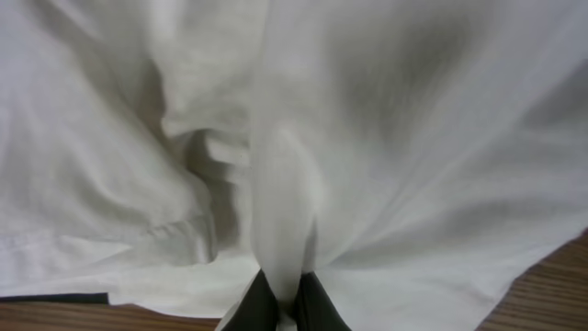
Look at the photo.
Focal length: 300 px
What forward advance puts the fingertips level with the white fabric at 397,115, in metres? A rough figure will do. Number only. 0.05
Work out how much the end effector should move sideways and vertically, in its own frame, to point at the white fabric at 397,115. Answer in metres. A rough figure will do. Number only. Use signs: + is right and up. 0.04, 0.04
